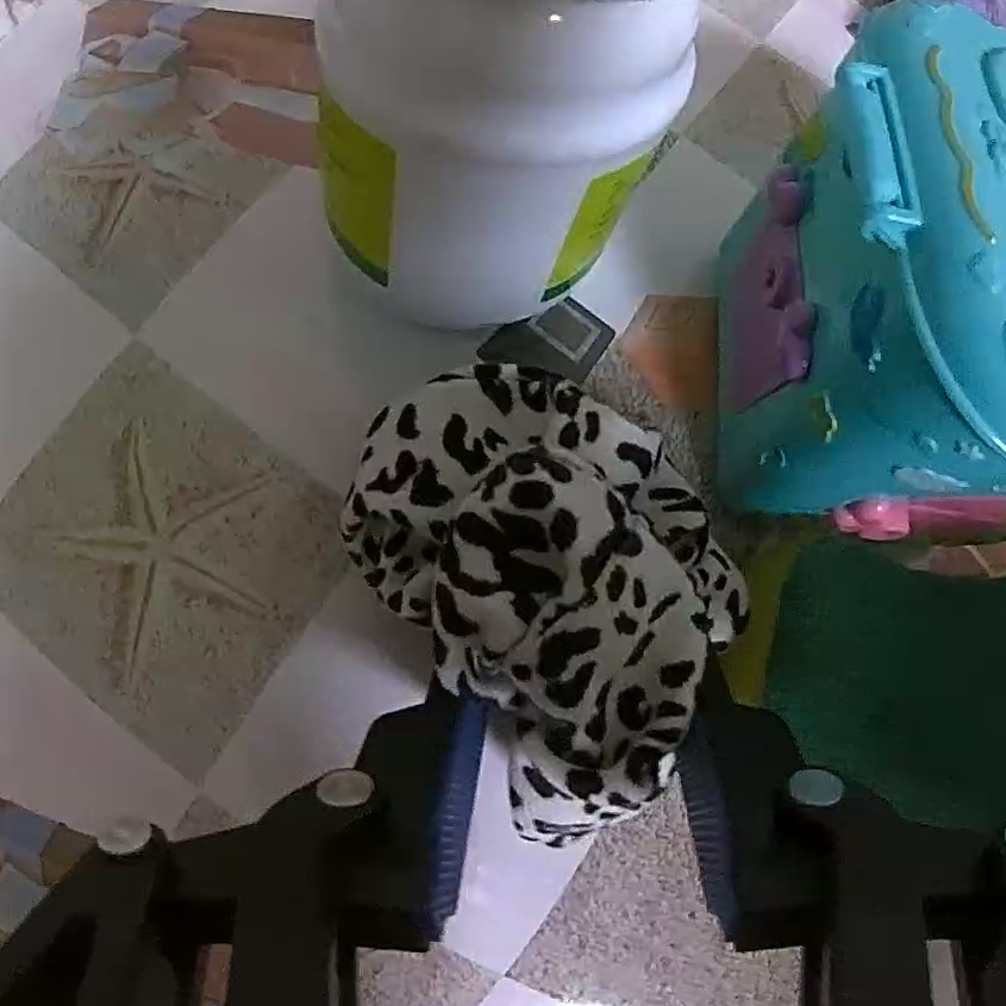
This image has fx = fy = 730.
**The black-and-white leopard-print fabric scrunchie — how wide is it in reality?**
About 46 mm.

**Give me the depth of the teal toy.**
About 72 mm.

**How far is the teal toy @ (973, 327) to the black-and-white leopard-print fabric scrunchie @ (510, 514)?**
About 61 mm.

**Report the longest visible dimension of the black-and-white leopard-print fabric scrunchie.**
About 68 mm.

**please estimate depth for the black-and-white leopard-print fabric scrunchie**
About 94 mm.

